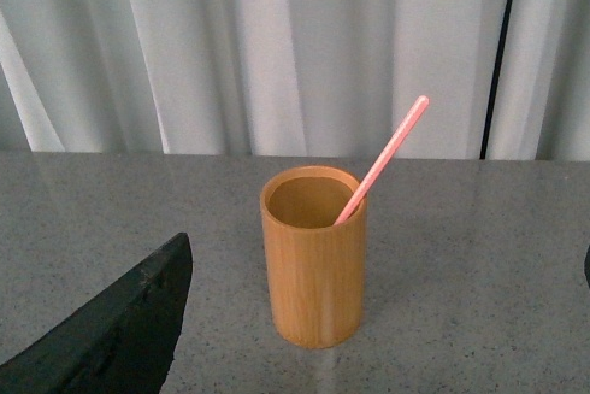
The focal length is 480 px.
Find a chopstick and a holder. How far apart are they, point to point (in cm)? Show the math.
Chopstick: at (379, 160), depth ≈ 33.7 cm
Holder: at (313, 260), depth ≈ 33.7 cm
Difference in the image plane ≈ 8.4 cm
Depth difference = 33.7 − 33.7 = 0.0 cm
Straight-line distance = √(difference in the image plane² + depth difference²) = √(8.4² + 0.0²) = 8.4 cm
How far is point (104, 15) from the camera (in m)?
0.62
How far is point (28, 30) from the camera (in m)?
0.57
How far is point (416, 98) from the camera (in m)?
0.61
